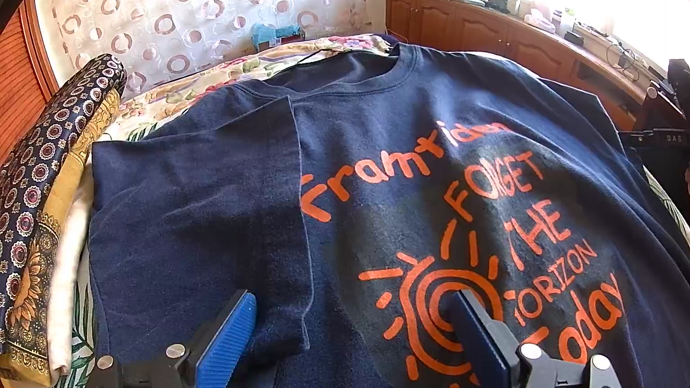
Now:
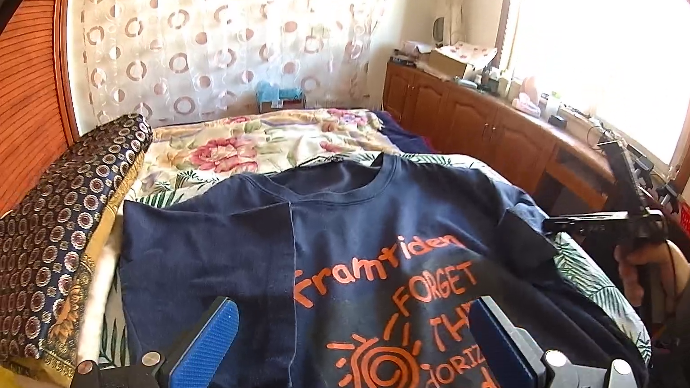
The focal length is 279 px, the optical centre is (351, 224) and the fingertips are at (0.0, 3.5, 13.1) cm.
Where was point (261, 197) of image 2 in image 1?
[254, 102]
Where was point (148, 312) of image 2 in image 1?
[116, 266]
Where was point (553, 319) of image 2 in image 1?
[637, 232]
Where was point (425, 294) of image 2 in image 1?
[490, 189]
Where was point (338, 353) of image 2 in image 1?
[378, 286]
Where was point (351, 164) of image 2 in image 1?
[363, 54]
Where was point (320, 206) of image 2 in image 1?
[330, 98]
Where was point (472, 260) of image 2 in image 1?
[532, 149]
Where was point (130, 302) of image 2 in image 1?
[96, 258]
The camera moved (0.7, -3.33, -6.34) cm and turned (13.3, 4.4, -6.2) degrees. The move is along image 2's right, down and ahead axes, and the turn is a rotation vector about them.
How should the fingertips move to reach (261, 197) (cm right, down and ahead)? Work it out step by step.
Match in image 1: (254, 102)
Lens distortion: too large to triangulate
Depth ≈ 28.4 cm
Right of the camera ≈ -9.6 cm
Down from the camera ≈ -2.9 cm
From the fingertips = (right, down, depth) - fingertips = (-9.6, -2.9, 28.4) - (0.0, 3.5, 13.1) = (-9.6, -6.4, 15.3) cm
If I closed now, would that point be between the fingertips? no
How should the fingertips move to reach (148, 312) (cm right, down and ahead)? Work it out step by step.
Match in image 1: (116, 266)
Lens distortion: too large to triangulate
Depth ≈ 15.9 cm
Right of the camera ≈ -15.2 cm
Down from the camera ≈ 6.6 cm
From the fingertips = (right, down, depth) - fingertips = (-15.2, 6.6, 15.9) - (0.0, 3.5, 13.1) = (-15.2, 3.1, 2.8) cm
If I closed now, would that point be between the fingertips? no
